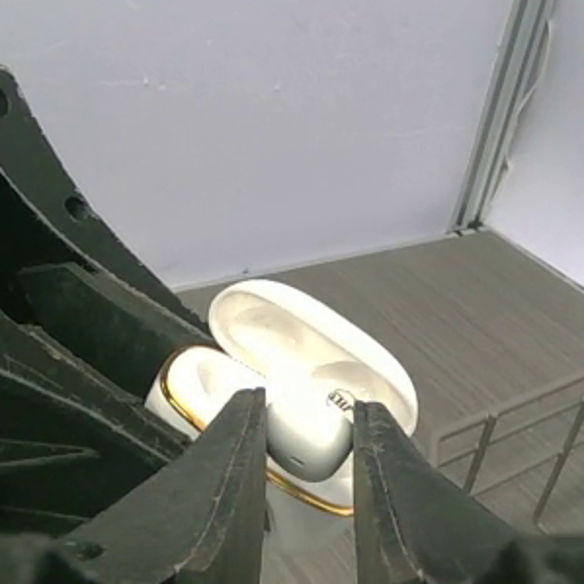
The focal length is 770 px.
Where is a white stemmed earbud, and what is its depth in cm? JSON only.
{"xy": [307, 430], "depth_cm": 14.1}
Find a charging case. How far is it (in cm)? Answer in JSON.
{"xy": [276, 333], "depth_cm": 17.1}
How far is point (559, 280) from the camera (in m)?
0.833
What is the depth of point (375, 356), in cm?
16.9
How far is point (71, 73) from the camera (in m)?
0.607
